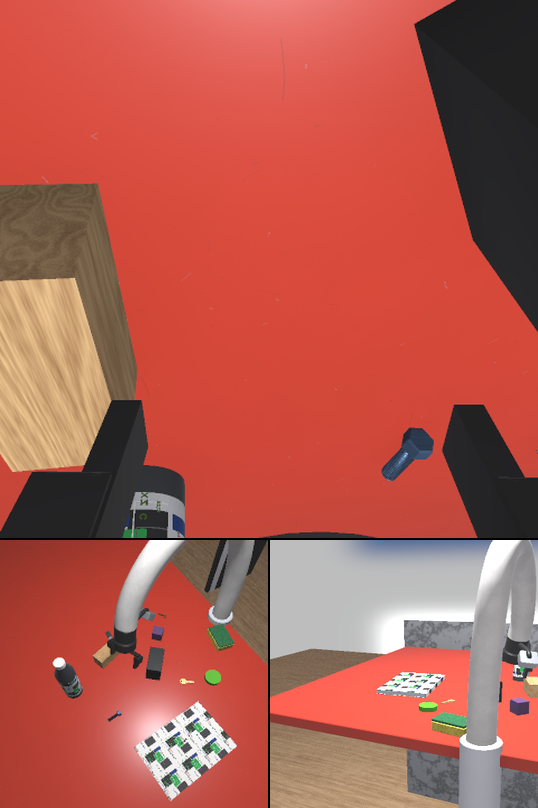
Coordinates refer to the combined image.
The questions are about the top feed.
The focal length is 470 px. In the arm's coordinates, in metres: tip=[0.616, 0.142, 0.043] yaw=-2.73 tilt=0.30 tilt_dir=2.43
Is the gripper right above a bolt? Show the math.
Bolt: pixel (410, 451)
Where the gripper would land: (270, 285)
Gap right in the image ≈ 0.082 m
Gap up in the image ≈ -0.133 m
Image right, in the arm's axes = (cos(yaw), sin(yaw)) = (cos(-2.73), sin(-2.73)) = (-0.916, -0.400)
Image up, in the arm's axes = (-sin(yaw), cos(yaw)) = (0.400, -0.916)
Move = gap right * image right + gap up * image up = 0.082 * (-0.916, -0.400) + (-0.133) * (0.400, -0.916) = (-0.128, 0.089) m
Target = tip + move = (0.616, 0.142) + (-0.128, 0.089) = (0.488, 0.231) m
Length of the move = sqrt((-0.128)^2 + 0.089^2) = 0.156 m
Lined up (within 0.02 m)? 0.156 >= 0.02, so no
